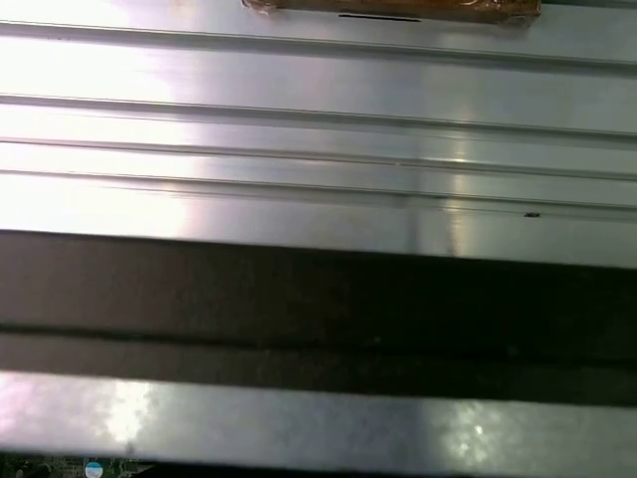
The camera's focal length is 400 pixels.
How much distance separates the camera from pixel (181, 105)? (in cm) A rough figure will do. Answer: approximately 21 cm
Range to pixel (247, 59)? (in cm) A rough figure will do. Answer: approximately 21 cm
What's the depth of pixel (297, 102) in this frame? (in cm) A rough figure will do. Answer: approximately 21 cm
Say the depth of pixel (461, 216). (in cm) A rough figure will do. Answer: approximately 22 cm
